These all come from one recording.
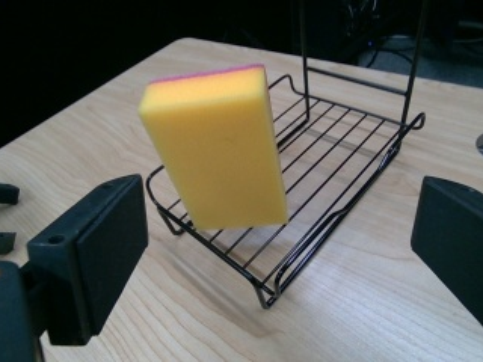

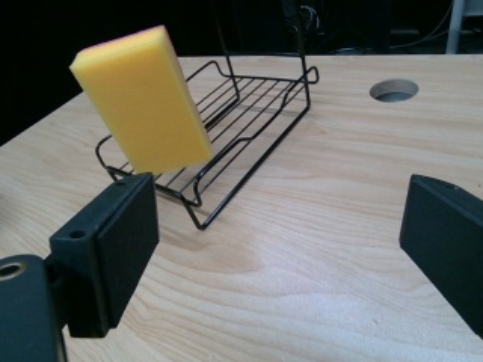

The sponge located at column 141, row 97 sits 0.247 metres from the camera.
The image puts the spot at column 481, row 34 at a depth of 1.486 metres.
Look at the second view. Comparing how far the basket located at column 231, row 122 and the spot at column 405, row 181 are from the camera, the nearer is the spot at column 405, row 181.
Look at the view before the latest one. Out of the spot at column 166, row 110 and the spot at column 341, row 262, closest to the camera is the spot at column 166, row 110.
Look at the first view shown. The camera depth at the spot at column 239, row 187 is 0.209 metres.
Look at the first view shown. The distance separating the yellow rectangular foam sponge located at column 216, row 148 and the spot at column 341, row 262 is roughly 0.131 metres.
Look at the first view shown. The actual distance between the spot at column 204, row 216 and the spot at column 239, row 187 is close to 0.040 metres.
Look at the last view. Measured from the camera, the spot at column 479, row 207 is 0.072 metres away.
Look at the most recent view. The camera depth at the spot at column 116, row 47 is 0.230 metres.
